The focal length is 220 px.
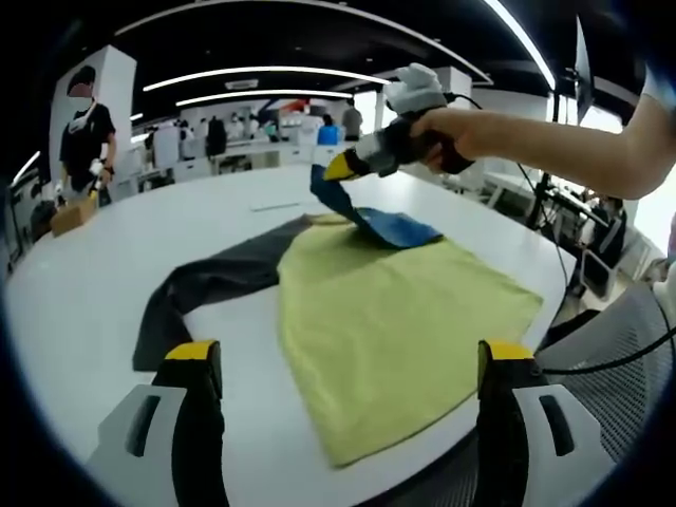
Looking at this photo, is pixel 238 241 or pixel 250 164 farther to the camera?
pixel 250 164

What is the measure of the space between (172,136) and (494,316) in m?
2.64

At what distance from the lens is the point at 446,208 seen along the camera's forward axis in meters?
0.61

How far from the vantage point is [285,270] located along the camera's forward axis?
12.03 inches

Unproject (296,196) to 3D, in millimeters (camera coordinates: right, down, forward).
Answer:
(-147, -149, 615)

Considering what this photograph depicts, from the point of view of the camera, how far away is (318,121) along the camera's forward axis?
2306 mm

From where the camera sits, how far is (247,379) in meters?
0.17

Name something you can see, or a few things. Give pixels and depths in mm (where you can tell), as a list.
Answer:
- blue sleeve (387, 222): 467 mm
- round white table (94, 285)
- black sleeve (211, 285): 257 mm

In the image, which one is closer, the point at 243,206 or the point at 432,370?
the point at 432,370

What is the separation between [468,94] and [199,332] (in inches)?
202.04

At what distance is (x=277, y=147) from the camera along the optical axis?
219.6 cm

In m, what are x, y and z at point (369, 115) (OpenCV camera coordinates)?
(0.586, -3.723, 5.445)

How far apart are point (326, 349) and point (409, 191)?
65.6cm

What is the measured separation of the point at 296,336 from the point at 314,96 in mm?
6779

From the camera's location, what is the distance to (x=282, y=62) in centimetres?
346.0

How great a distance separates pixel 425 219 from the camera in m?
0.53

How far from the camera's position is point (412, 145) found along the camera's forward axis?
223 mm

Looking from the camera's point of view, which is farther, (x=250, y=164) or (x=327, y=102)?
(x=327, y=102)
